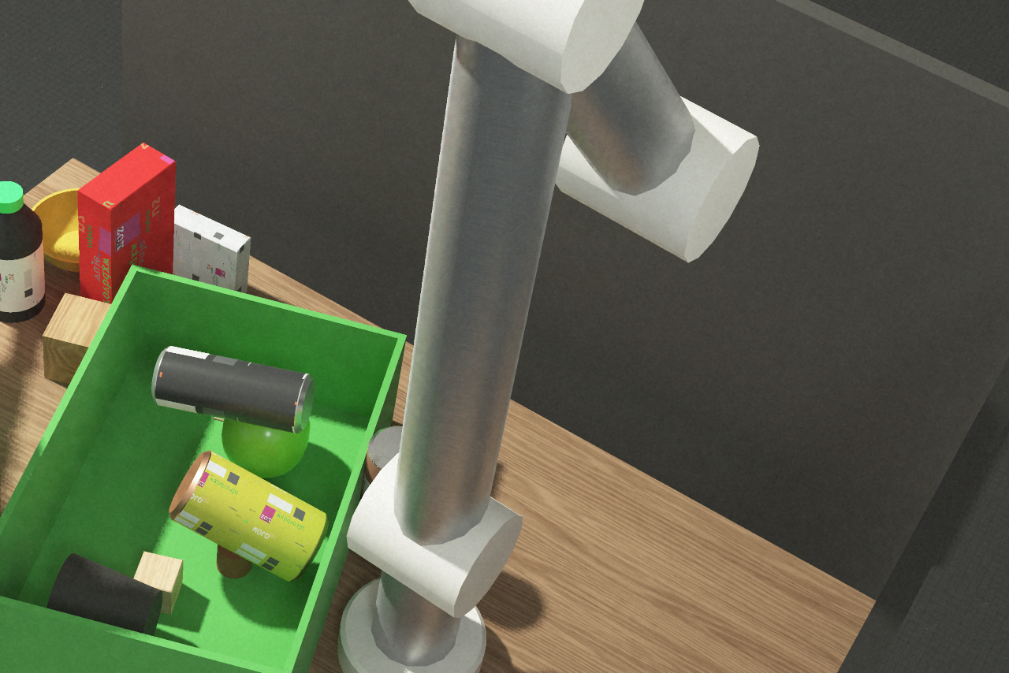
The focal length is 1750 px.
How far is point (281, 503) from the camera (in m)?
1.474
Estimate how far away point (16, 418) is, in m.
1.613
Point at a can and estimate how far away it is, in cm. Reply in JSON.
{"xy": [232, 389], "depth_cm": 150.6}
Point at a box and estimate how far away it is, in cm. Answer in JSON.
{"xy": [126, 221], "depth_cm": 159.8}
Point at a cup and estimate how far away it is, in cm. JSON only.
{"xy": [105, 596], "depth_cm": 141.2}
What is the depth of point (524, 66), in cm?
96.4
